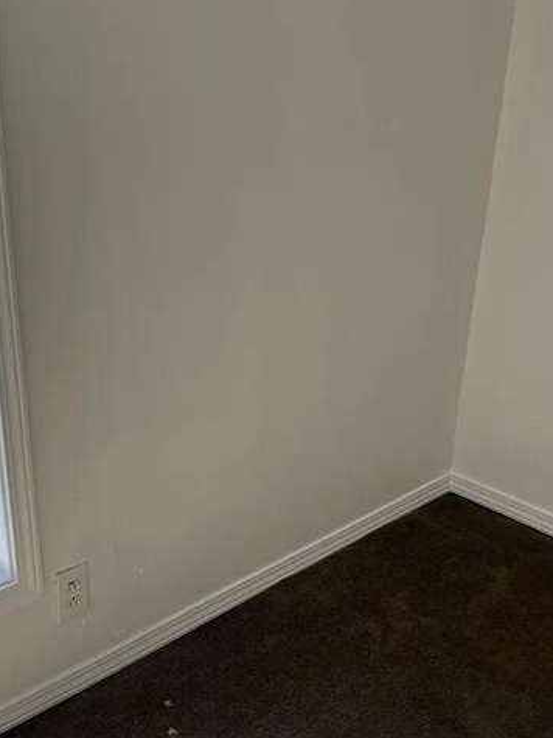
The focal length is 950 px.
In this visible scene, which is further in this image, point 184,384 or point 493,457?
point 493,457

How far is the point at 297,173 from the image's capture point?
222 cm

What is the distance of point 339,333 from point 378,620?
765 mm

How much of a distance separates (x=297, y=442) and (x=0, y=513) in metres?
0.87

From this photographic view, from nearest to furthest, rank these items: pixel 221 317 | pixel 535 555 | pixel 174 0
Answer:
pixel 174 0
pixel 221 317
pixel 535 555

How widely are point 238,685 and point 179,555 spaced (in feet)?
1.13

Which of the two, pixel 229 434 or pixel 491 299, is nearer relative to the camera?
pixel 229 434

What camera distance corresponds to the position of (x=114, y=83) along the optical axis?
1806 mm

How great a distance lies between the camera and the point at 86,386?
6.46ft

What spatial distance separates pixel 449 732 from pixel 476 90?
166cm

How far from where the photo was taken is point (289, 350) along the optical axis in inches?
94.1

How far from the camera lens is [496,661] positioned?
236 cm

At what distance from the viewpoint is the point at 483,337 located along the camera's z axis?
9.72ft

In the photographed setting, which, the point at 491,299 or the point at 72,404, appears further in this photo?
the point at 491,299

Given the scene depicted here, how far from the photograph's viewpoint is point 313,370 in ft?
8.14

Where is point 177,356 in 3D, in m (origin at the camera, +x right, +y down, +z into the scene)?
(-0.22, -0.03, 2.12)

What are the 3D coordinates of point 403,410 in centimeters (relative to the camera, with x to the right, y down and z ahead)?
(38, 13, 286)

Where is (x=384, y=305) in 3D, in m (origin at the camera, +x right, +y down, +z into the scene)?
(0.30, -0.17, 2.62)

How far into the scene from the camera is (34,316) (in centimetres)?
183

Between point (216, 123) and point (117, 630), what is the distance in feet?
3.93

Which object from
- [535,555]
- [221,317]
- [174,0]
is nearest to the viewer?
[174,0]

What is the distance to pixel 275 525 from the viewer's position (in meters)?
2.57

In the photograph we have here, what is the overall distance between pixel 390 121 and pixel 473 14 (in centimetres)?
39
